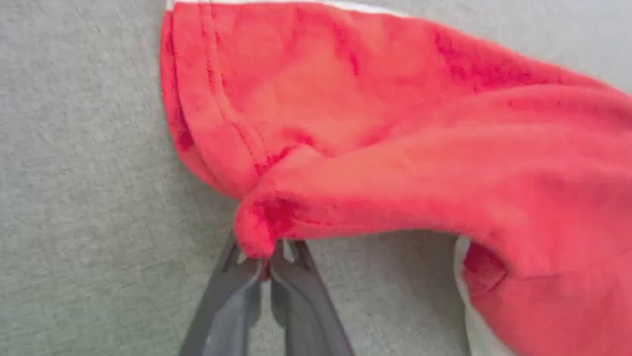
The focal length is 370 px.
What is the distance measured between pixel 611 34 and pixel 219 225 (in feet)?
1.24

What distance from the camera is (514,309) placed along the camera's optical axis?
15.2 centimetres

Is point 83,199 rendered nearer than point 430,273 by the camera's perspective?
Yes

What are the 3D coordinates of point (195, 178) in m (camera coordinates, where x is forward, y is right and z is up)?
(0.138, -0.047, 0.000)

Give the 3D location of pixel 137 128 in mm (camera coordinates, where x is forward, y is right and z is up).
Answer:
(135, -70, 20)

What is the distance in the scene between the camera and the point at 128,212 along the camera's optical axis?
123 mm

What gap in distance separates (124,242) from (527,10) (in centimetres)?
31.6

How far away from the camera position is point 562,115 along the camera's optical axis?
7.84 inches

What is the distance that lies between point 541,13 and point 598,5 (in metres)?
0.10

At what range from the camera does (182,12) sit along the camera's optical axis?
0.509 ft

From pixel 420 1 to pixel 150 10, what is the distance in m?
0.17

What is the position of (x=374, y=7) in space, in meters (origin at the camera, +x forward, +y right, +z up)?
(0.220, 0.032, 0.097)

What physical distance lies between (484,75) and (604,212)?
9.0cm

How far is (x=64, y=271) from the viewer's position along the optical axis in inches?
4.24

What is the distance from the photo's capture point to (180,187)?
0.13 m

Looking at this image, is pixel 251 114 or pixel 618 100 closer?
pixel 251 114

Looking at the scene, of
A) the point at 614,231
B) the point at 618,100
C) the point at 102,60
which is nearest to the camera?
the point at 102,60

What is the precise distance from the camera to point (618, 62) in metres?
0.33

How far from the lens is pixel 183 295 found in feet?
0.40

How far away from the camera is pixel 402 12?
9.11 inches

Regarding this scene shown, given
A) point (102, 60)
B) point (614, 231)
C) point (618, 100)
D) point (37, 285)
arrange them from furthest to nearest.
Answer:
1. point (618, 100)
2. point (614, 231)
3. point (102, 60)
4. point (37, 285)

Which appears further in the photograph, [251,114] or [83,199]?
[251,114]

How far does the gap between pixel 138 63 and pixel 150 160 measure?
0.04 m
